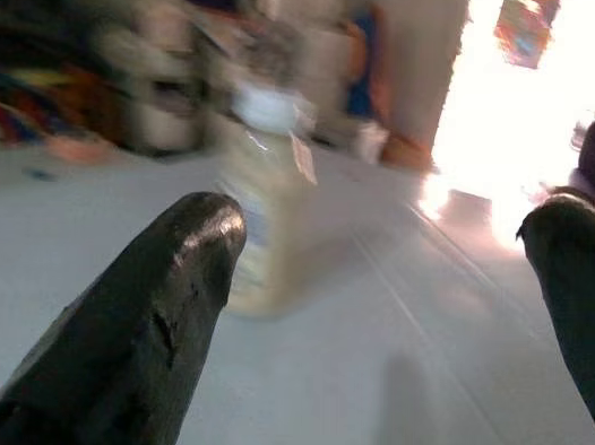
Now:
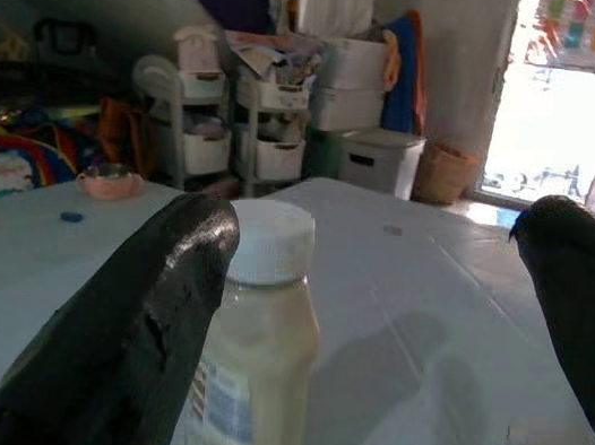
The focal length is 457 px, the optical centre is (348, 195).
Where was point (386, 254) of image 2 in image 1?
[350, 198]
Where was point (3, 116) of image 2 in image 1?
out of view
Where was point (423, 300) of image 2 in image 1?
[380, 228]
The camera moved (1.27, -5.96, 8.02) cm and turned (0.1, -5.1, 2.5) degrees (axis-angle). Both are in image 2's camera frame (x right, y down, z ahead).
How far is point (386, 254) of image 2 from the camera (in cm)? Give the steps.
Match in image 1: (350, 198)
Lens distortion: small
With the camera's turn undone = (350, 198) rotated by (-0.1, 5.1, -2.5) degrees = (391, 198)
Shift in y = 198 − 254 = -56 px
Pixels from centre = 198 − 195 = 3 px
Depth = (focal length × move down − pixels from centre × move ahead) ÷ shift = (457 × (-5.96) − 3 × 8.02) ÷ (-56) = (-2723.72 − 24.06) ÷ (-56) = -2747.78 ÷ (-56) = 49.1 cm
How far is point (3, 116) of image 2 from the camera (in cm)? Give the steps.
Match in image 1: out of view, so can't triangulate
Estimated depth ≈ 128.2 cm
